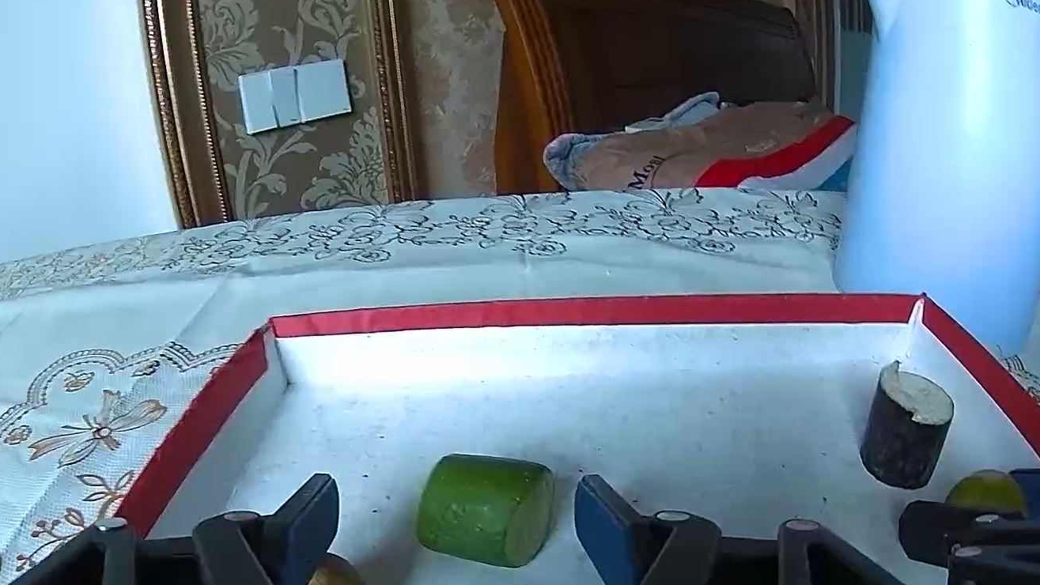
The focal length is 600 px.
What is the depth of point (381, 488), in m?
0.207
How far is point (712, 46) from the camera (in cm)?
144.2
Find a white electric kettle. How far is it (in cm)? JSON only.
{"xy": [948, 209], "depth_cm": 22.6}
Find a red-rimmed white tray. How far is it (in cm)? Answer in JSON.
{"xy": [724, 409], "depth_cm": 22.1}
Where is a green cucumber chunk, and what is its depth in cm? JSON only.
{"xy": [483, 509], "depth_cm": 15.8}
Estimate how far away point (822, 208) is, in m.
0.458
